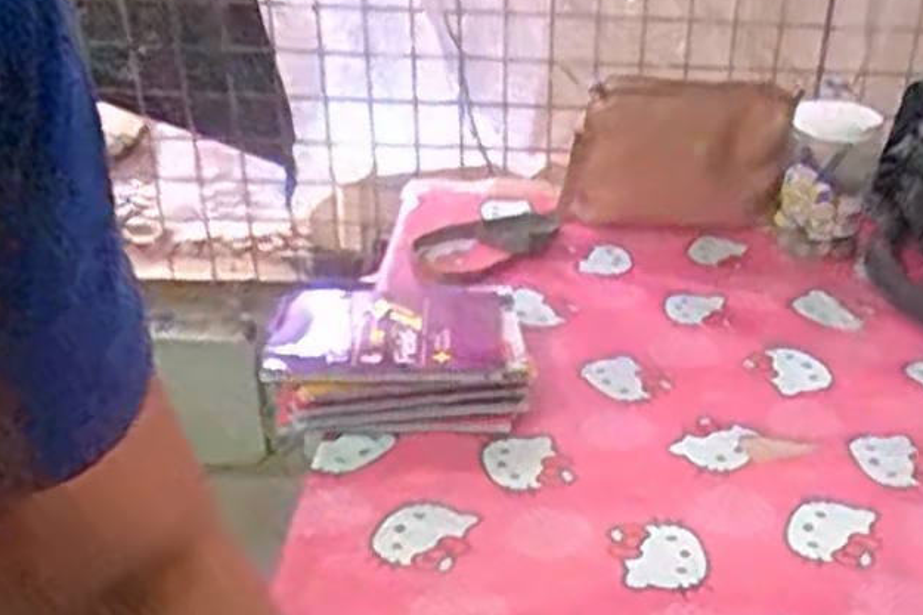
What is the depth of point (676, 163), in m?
1.281
